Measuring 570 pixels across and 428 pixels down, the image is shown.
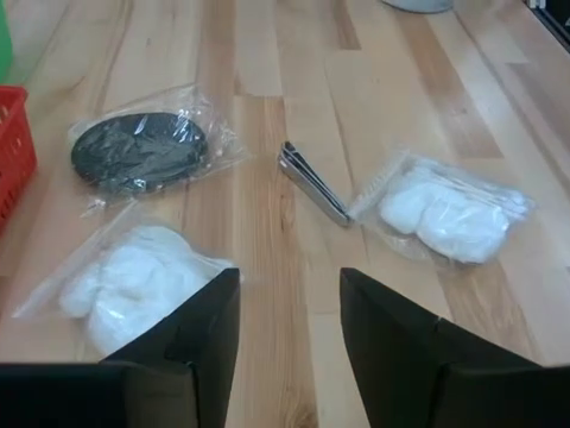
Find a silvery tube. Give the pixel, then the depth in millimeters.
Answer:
(311, 184), 275 millimeters

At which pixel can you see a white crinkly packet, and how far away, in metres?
[134,279], 0.201 metres

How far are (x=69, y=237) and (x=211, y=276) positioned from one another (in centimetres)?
10.4

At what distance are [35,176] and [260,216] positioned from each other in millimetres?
166

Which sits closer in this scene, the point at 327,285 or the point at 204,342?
the point at 204,342

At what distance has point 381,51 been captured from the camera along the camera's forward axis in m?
0.405

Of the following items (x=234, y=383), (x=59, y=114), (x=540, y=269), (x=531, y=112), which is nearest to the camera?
(x=234, y=383)

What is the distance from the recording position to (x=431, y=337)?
0.068m

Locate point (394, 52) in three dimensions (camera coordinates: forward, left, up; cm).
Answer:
(40.5, -11.3, 16.6)

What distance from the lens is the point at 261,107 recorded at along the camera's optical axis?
0.335 metres

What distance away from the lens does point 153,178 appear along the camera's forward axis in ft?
0.879

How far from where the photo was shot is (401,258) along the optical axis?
0.257 m

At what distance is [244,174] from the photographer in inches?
11.31

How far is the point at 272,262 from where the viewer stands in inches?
9.64

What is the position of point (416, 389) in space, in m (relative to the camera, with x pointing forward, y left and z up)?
(0.067, -0.023, -0.030)

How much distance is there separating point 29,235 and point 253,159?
163 mm

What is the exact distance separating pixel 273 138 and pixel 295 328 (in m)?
0.158

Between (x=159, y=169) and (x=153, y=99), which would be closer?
(x=159, y=169)

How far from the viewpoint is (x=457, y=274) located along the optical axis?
0.832 feet
